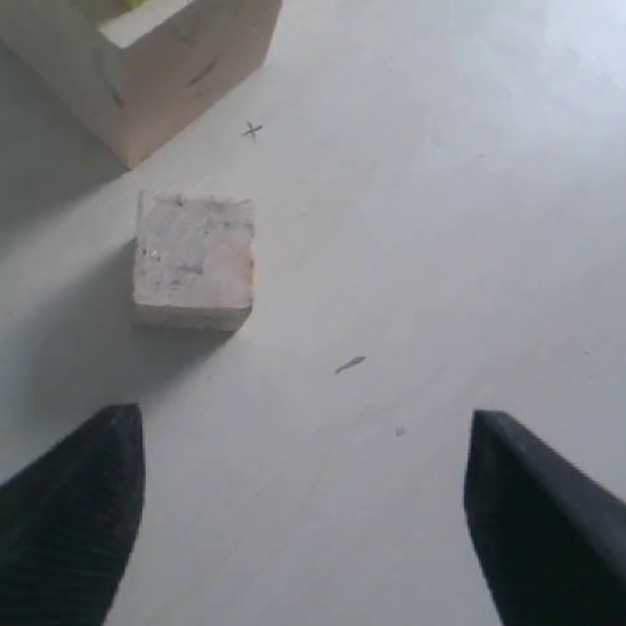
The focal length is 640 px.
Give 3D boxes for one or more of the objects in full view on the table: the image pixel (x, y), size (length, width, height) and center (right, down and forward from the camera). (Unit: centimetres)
- white wooden block: [194, 260], [3.9, 3.8, 4.1], [-4.3, -1.5, 22.9] cm

